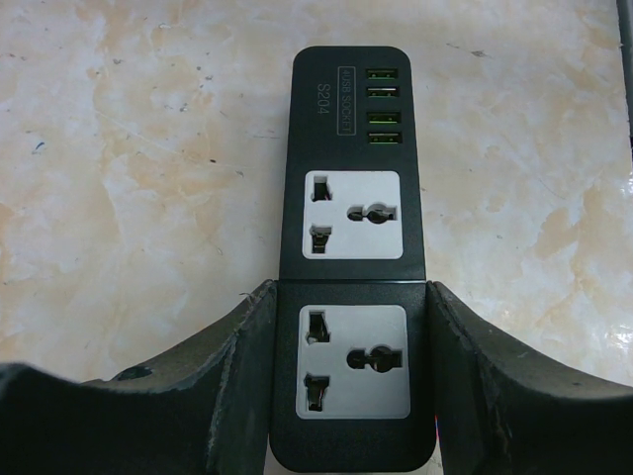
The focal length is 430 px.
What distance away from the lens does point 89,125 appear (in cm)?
19.6

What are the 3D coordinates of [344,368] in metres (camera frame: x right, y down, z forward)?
(0.009, 0.038, 0.125)

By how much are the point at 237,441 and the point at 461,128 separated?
0.17 meters

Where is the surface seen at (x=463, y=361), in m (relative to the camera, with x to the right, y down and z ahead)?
(0.032, 0.027, 0.091)

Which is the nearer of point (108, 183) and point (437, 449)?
point (437, 449)

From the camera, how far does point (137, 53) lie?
0.21 m

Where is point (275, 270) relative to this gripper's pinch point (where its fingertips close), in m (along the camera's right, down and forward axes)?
(-0.029, -0.006, 0.026)

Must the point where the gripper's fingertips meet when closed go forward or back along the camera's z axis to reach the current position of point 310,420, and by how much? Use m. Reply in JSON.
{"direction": "back", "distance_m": 0.028}

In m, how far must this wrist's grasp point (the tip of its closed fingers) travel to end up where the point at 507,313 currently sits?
0.07

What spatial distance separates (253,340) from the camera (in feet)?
0.33

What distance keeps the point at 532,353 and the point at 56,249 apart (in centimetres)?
17.1

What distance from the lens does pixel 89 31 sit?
0.21m

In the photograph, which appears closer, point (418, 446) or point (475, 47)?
point (418, 446)

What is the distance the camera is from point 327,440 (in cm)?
11.9

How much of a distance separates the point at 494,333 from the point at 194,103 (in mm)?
167

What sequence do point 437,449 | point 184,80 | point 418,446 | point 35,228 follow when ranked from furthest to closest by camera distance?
point 184,80, point 35,228, point 437,449, point 418,446

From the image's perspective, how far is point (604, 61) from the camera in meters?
0.23

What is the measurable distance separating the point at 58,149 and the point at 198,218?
6.8cm

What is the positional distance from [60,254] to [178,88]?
3.53 inches

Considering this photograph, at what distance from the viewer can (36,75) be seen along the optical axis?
204mm

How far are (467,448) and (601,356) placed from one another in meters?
0.12

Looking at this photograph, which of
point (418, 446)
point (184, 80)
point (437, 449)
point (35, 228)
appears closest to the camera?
point (418, 446)

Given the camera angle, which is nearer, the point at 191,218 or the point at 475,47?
the point at 191,218

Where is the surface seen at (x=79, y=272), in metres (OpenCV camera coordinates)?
(-0.090, 0.013, 0.171)

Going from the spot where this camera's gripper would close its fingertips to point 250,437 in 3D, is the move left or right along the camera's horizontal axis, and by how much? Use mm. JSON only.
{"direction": "left", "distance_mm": 28}

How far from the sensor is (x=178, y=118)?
0.20 metres

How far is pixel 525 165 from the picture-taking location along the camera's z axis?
19.9 centimetres
